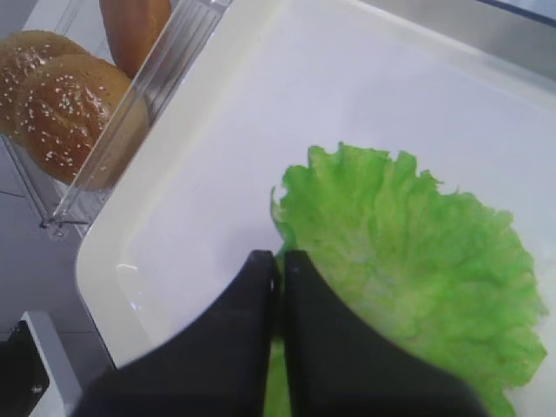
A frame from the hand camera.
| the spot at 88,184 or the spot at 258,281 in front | The spot at 258,281. |
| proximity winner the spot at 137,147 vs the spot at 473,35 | The spot at 473,35. |
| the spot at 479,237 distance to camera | 15.5 centimeters. |
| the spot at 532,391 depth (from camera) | 15.4 centimeters. |
